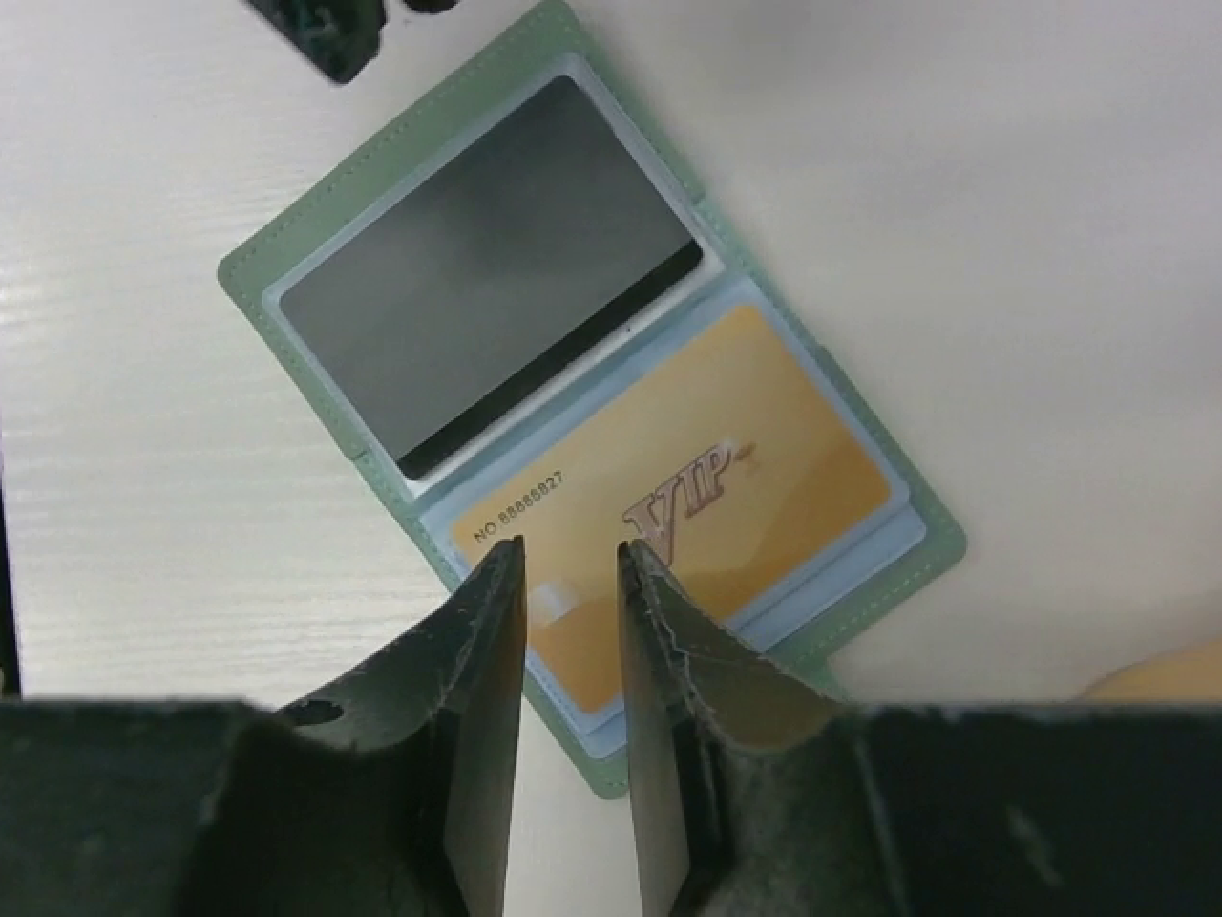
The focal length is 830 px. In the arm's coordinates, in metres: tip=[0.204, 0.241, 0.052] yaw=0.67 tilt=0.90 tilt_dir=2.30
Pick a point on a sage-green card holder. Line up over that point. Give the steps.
Sage-green card holder: at (506, 297)
Where the gripper would land: (583, 537)
Error right in the image ≈ -0.019 m
Error up in the image ≈ 0.056 m
Image right, in the arm's axes = (cos(yaw), sin(yaw)) = (cos(0.67), sin(0.67)) = (0.784, 0.621)
Image up, in the arm's axes = (-sin(yaw), cos(yaw)) = (-0.621, 0.784)
Move = error right × image right + error up × image up = -0.019 × (0.784, 0.621) + 0.056 × (-0.621, 0.784) = (-0.050, 0.032) m
New position = tip + move = (0.204, 0.241) + (-0.050, 0.032) = (0.154, 0.273) m
Distance to move = √((-0.050)² + 0.032²) = 0.059 m
Lined up to begin with (within 0.02 m)? 0.059 ≥ 0.02, so no
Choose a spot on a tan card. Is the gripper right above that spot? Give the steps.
Tan card: at (715, 467)
Where the gripper would land: (583, 537)
Error right in the image ≈ 0.030 m
Error up in the image ≈ 0.015 m
Image right, in the arm's axes = (cos(yaw), sin(yaw)) = (cos(0.67), sin(0.67)) = (0.784, 0.621)
Image up, in the arm's axes = (-sin(yaw), cos(yaw)) = (-0.621, 0.784)
Move = error right × image right + error up × image up = 0.030 × (0.784, 0.621) + 0.015 × (-0.621, 0.784) = (0.014, 0.030) m
New position = tip + move = (0.204, 0.241) + (0.014, 0.030) = (0.218, 0.271) m
Distance to move = √(0.014² + 0.030²) = 0.033 m
Lined up (within 0.02 m)? 0.033 ≥ 0.02, so no
